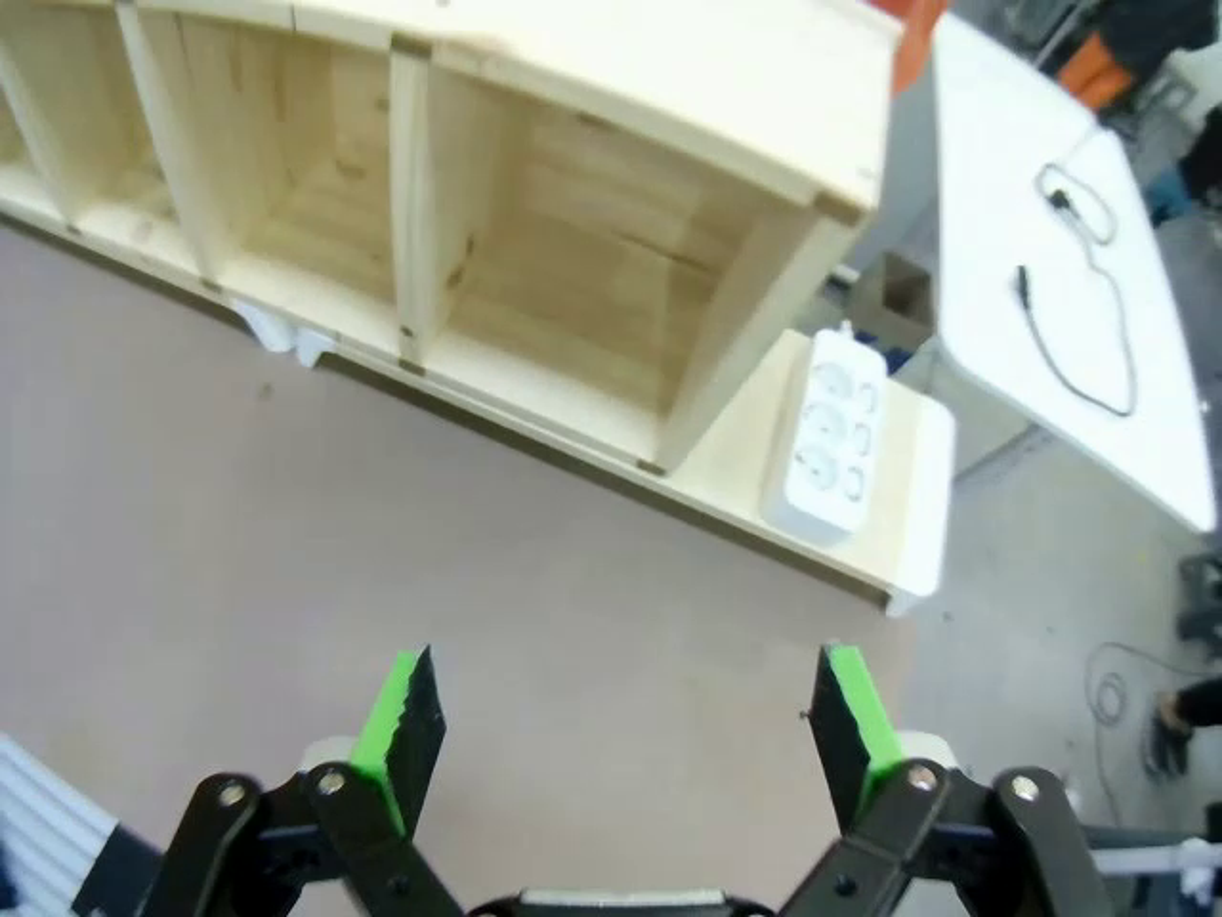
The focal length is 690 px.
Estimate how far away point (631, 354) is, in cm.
52.4
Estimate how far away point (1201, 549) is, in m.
2.126
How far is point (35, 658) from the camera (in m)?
0.386
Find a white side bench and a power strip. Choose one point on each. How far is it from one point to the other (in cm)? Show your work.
White side bench: at (993, 153), depth ≈ 101.1 cm
Power strip: at (825, 423), depth ≈ 52.0 cm
Difference in the image plane ≈ 73.7 cm
Depth difference = 101.1 - 52.0 = 49.1 cm
Total distance = sqrt(difference in the image plane^2 + depth difference^2) = sqrt(73.7^2 + 49.1^2) = 88.6 cm
